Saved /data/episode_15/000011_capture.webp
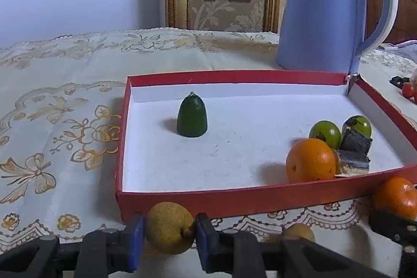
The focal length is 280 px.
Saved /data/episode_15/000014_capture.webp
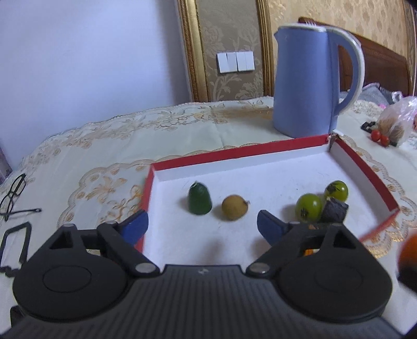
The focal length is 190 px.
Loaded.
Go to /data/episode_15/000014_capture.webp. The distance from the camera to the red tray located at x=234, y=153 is 0.290 m.
